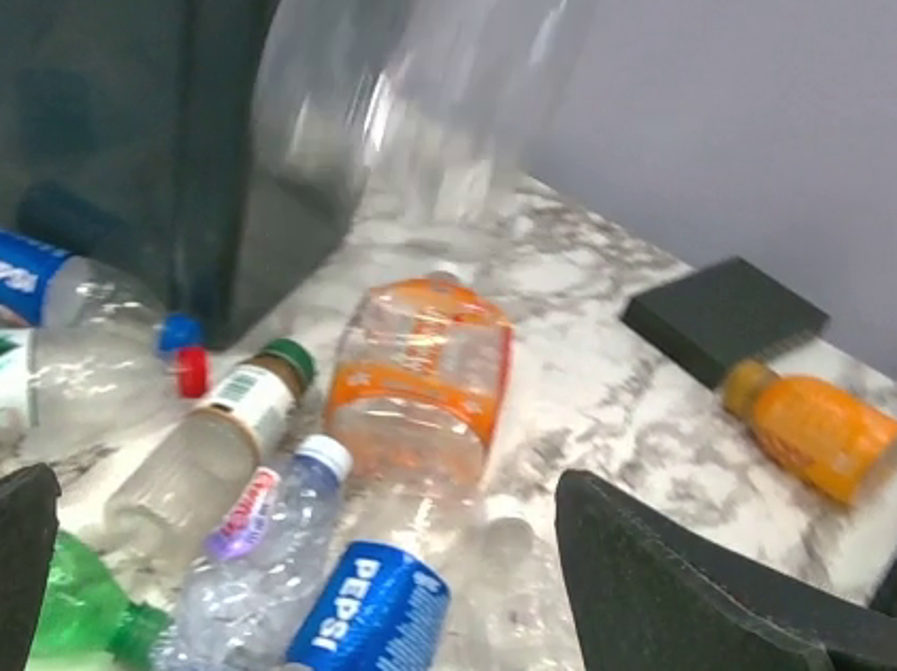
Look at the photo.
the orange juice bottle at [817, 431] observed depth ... 56.1 centimetres.
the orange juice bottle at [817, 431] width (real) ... 6.5 centimetres.
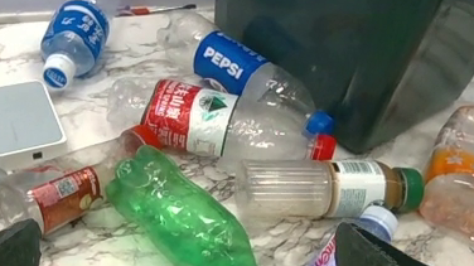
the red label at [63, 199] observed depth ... 38.2 centimetres.
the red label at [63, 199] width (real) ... 5.0 centimetres.
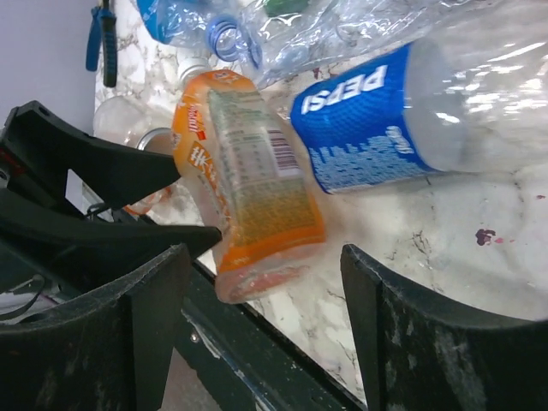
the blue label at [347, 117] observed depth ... 16.2 centimetres.
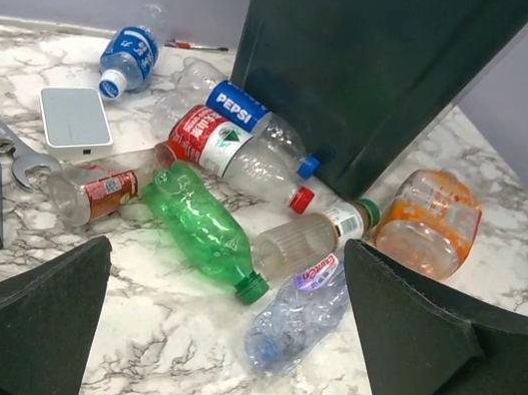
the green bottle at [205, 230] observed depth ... 37.5 centimetres.
